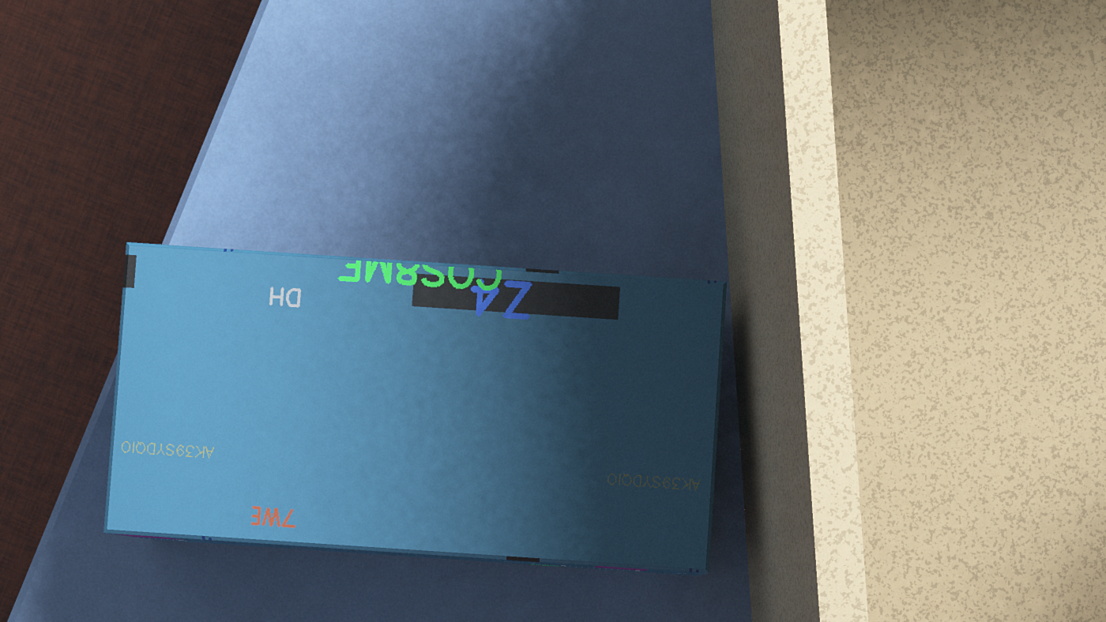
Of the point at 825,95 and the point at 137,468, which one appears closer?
the point at 825,95

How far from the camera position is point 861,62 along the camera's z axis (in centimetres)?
79.2

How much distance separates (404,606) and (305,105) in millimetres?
124

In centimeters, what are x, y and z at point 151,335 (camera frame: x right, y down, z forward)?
(-8.8, 0.5, 71.4)

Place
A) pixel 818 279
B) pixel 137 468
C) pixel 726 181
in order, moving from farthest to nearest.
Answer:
pixel 726 181, pixel 137 468, pixel 818 279

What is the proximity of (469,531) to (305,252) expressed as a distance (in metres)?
0.111

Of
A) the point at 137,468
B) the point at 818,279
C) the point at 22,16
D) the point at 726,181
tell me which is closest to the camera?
the point at 818,279

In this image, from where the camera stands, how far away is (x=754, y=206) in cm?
67.4

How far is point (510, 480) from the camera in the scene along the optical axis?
711mm

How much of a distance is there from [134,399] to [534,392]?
0.287 ft

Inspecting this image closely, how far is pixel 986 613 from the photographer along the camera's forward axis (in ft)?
2.560

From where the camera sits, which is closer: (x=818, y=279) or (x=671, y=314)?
(x=818, y=279)

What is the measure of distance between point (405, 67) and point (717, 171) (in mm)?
80

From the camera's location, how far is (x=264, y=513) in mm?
711

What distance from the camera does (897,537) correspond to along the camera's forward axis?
30.79 inches

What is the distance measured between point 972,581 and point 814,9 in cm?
24.4

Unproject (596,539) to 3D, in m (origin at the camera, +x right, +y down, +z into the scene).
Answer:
(0.009, 0.050, 0.710)

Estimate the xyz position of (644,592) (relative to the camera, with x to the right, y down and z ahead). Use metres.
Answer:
(0.022, 0.068, 0.784)

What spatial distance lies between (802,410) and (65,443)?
3.053 ft

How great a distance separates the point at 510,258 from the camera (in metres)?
0.792

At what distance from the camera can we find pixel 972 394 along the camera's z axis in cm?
78.5

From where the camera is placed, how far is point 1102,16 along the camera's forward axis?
793mm

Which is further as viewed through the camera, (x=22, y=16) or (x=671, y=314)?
(x=22, y=16)
